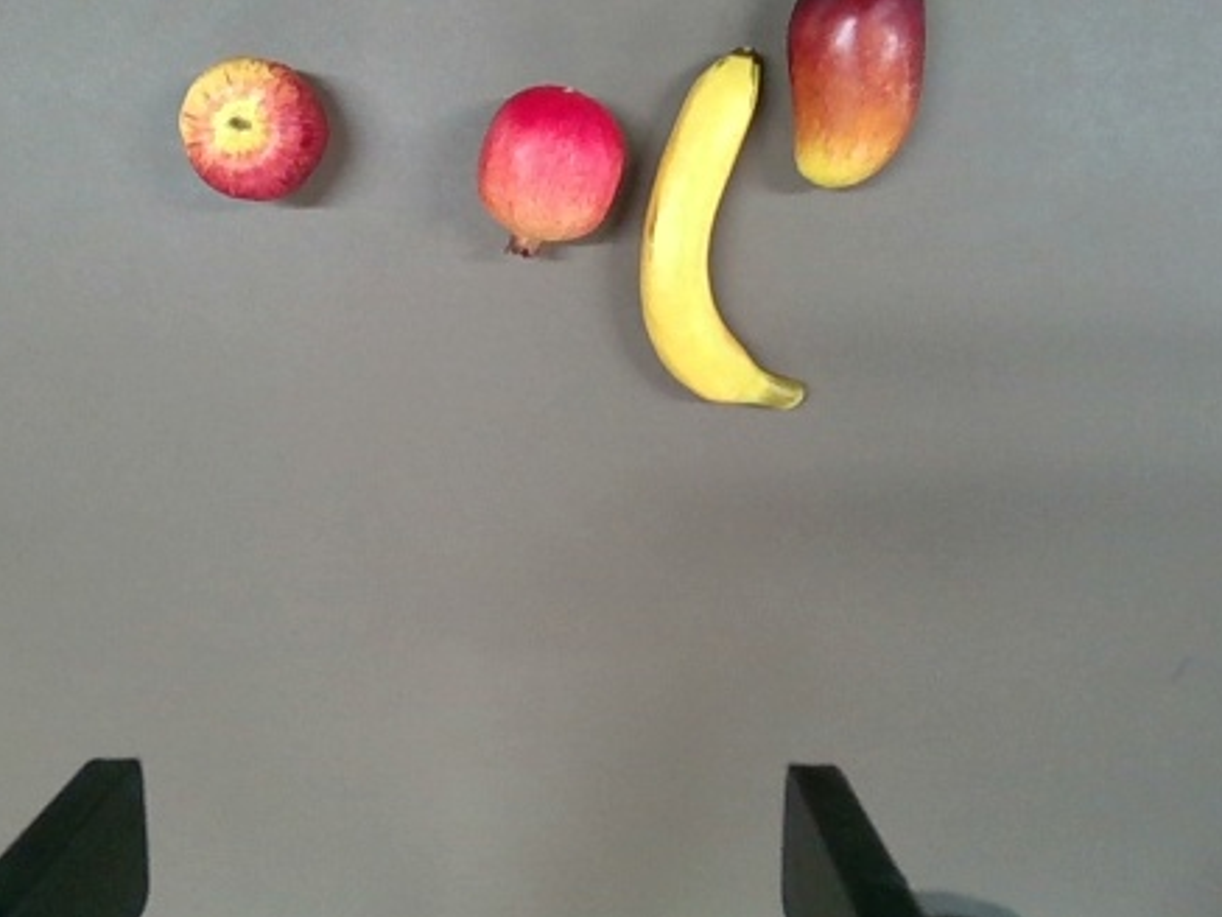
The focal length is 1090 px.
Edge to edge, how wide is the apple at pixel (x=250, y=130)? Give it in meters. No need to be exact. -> 0.07
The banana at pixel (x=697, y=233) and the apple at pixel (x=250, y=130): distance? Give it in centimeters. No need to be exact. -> 23
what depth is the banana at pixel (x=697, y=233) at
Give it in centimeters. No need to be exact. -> 57
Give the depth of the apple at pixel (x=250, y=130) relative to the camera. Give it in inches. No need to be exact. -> 21
